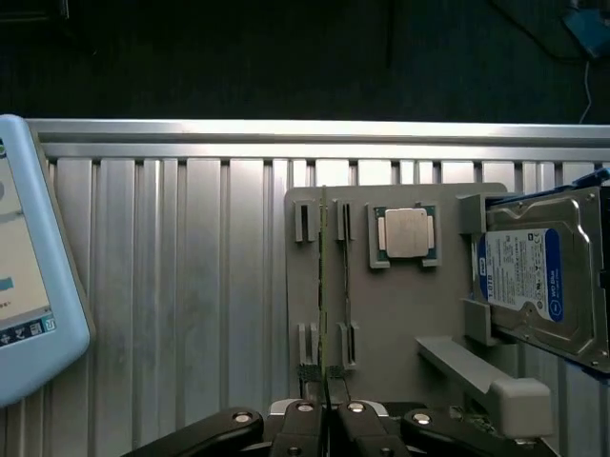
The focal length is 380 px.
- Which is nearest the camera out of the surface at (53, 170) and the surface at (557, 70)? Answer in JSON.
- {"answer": "surface at (53, 170)"}
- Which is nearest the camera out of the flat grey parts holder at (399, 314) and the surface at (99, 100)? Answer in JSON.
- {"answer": "flat grey parts holder at (399, 314)"}
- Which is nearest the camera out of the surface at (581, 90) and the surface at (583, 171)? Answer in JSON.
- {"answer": "surface at (583, 171)"}
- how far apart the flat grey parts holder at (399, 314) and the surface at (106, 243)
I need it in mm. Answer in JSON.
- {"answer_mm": 274}
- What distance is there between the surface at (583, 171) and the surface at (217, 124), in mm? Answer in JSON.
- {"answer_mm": 352}
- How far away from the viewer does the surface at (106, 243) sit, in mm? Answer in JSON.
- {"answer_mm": 341}
